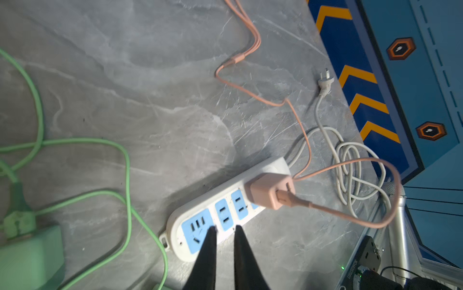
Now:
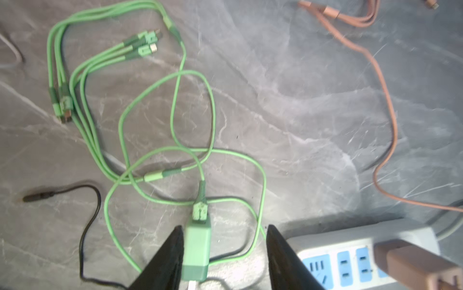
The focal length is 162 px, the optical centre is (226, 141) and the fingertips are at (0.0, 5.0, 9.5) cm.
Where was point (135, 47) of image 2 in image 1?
out of view
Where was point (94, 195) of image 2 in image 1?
out of view
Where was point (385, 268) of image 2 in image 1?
[252, 199]
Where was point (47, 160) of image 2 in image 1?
out of view
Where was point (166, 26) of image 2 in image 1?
out of view
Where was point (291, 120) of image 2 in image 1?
[154, 92]
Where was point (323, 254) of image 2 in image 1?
[202, 210]
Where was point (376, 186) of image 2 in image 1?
[246, 137]
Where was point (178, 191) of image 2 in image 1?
out of view
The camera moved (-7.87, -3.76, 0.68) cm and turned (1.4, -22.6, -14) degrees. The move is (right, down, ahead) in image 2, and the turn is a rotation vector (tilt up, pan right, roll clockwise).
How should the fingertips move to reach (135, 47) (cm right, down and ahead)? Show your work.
Same point in image 1: out of view, so can't triangulate
Depth by eye ≈ 19.5 cm
Right of the camera ≈ -11.0 cm
Down from the camera ≈ -10.6 cm
From the fingertips = (right, down, depth) - fingertips = (-11.0, -10.6, 19.5) - (0.0, 5.0, 9.5) = (-11.0, -15.6, 10.0) cm
Between the fingers? no
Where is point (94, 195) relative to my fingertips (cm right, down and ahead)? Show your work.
Same point in image 1: out of view, so can't triangulate
Depth by eye ≈ 18.2 cm
Right of the camera ≈ -14.8 cm
Down from the camera ≈ 5.6 cm
From the fingertips = (right, down, depth) - fingertips = (-14.8, 5.6, 18.2) - (0.0, 5.0, 9.5) = (-14.8, 0.6, 8.7) cm
Between the fingers? no
